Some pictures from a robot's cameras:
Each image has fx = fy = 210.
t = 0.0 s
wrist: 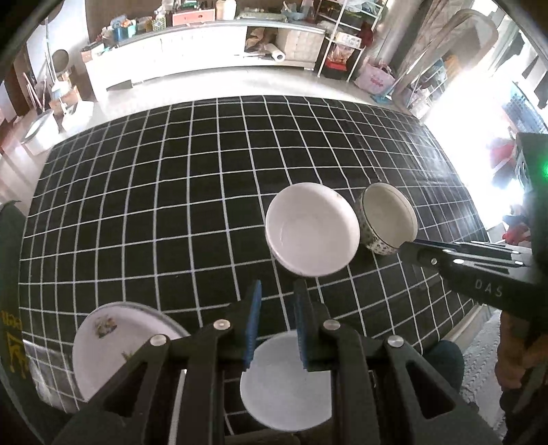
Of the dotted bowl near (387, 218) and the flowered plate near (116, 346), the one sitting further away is the dotted bowl.
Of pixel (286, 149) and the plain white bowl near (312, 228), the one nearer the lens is the plain white bowl near (312, 228).
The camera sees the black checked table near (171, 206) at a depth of 10.7 in.
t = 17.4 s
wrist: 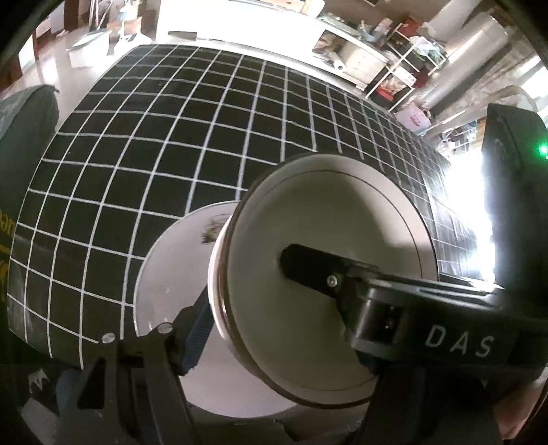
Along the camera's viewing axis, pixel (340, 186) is 4.1 in out.
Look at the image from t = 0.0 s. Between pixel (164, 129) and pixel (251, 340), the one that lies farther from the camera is pixel (164, 129).
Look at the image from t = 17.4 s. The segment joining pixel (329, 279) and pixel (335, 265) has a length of 0.3 in.
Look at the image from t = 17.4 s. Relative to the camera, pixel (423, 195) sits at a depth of 14.8 in.
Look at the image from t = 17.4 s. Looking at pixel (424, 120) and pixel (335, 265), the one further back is pixel (424, 120).
